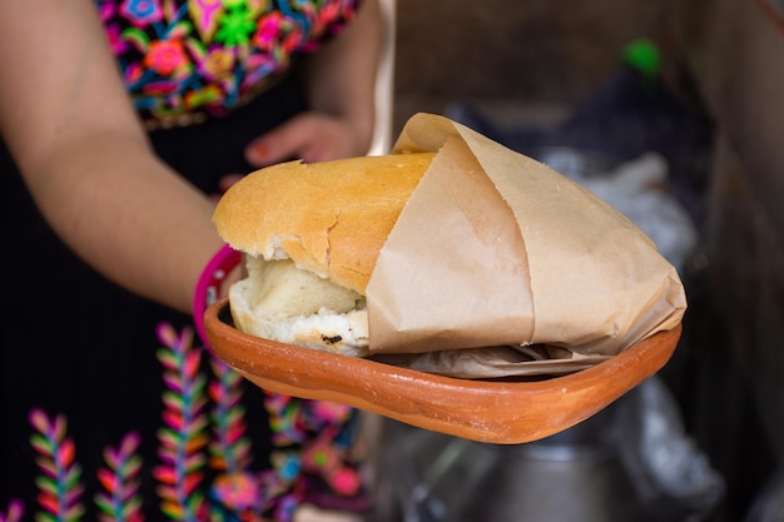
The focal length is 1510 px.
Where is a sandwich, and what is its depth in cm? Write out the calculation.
Location: (313, 245)
Opposite edges: (258, 336), (368, 158)
Span in pixels = √((368 - 258)² + (336 - 158)²) = 209 px
Real span ≈ 9.2 cm
Distance = focal length · real span / span in pixels = 1510 · 9.2 / 209 = 66.5 cm
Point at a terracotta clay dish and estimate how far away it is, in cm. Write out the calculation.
Location: (437, 393)
Opposite edges: (216, 352), (651, 374)
Span in pixels = √((651 - 216)² + (374 - 352)²) = 436 px
Real span ≈ 17.6 cm
Distance = focal length · real span / span in pixels = 1510 · 17.6 / 436 = 61.0 cm
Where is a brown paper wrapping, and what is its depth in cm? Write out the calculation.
Location: (511, 267)
Opposite edges: (391, 234), (681, 312)
Span in pixels = √((681 - 391)² + (312 - 234)²) = 300 px
Real span ≈ 12.6 cm
Distance = focal length · real span / span in pixels = 1510 · 12.6 / 300 = 63.4 cm
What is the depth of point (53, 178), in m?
0.777
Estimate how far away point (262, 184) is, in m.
0.682
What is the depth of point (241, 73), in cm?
91.9
